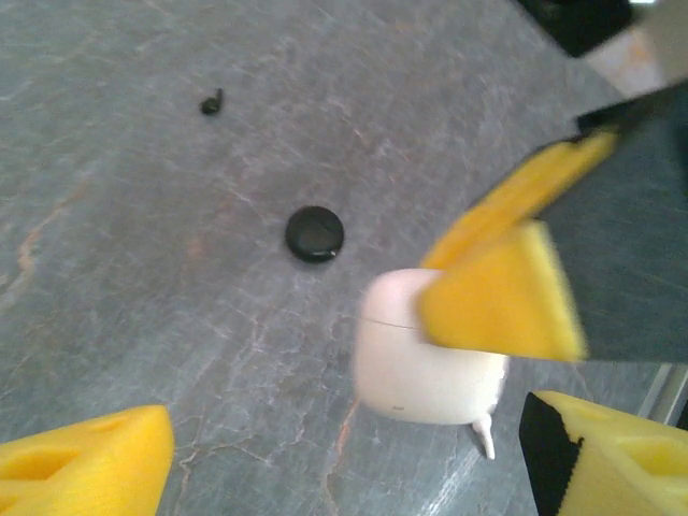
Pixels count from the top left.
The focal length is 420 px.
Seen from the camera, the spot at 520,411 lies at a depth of 34.3 centimeters.
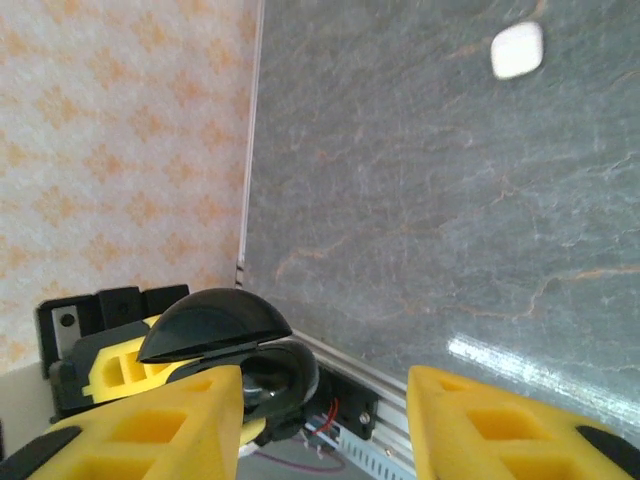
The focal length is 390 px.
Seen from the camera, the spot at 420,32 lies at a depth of 45.8 centimeters.
